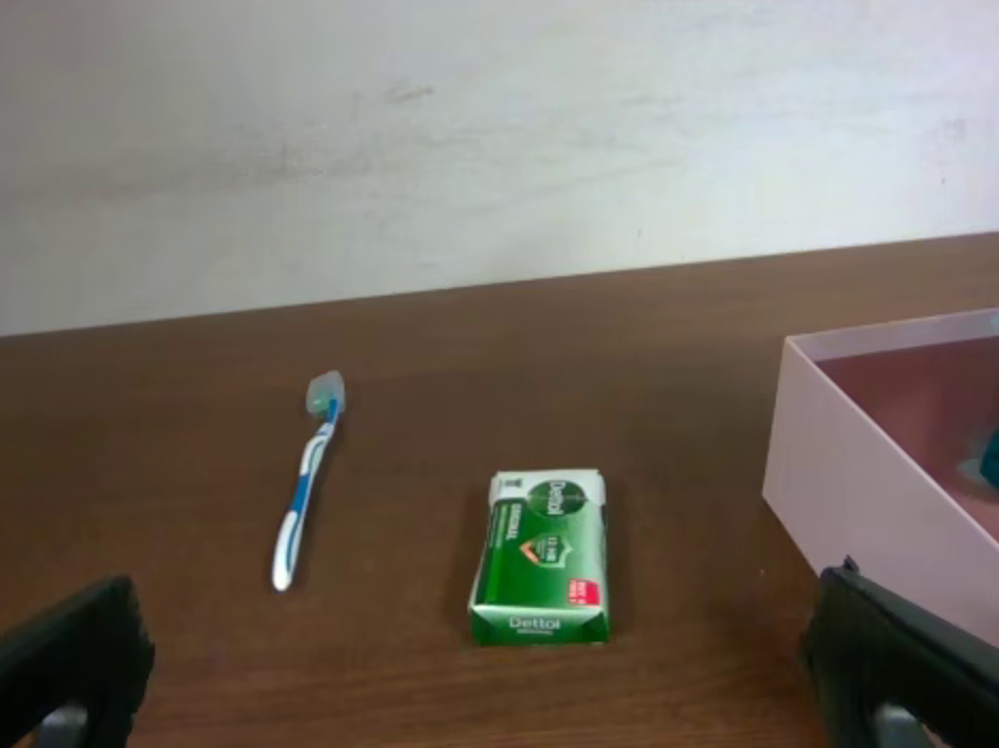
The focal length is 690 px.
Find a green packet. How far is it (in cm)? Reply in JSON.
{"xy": [538, 591], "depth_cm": 28.1}
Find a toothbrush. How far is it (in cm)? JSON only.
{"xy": [326, 398], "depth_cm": 46.2}
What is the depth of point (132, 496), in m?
0.406
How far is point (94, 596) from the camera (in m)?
0.085
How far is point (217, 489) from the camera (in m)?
0.404
